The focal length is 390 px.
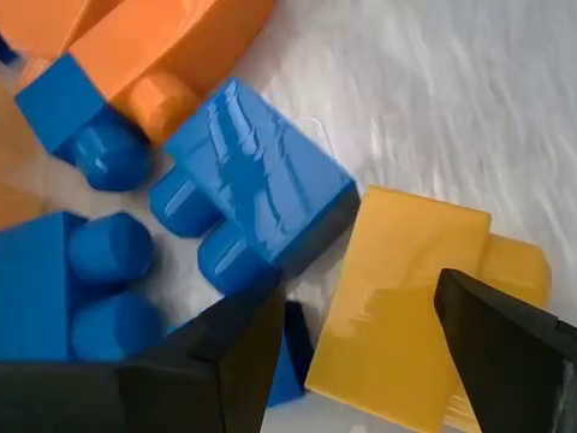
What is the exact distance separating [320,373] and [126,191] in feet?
0.375

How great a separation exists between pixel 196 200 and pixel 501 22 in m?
0.133

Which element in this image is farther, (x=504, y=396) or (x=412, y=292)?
(x=412, y=292)

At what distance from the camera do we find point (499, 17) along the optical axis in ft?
0.478

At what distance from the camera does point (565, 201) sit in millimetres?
124

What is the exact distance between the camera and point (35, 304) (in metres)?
0.132

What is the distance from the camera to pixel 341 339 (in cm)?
10.0

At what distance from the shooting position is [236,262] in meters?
0.117

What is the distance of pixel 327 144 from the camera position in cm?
15.0

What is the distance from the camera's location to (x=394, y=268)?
0.331 ft

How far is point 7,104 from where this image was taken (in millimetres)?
187

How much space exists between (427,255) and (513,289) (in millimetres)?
23

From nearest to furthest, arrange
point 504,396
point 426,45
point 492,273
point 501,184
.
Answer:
point 504,396
point 492,273
point 501,184
point 426,45

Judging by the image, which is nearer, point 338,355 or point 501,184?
point 338,355

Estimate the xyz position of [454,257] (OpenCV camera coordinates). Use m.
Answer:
(0.043, 0.011, 0.097)

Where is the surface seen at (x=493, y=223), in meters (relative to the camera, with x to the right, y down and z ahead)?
(0.070, 0.002, 0.128)

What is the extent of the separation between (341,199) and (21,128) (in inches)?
6.36

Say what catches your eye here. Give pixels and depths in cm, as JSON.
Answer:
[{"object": "yellow block", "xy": [402, 302], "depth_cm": 9.8}]
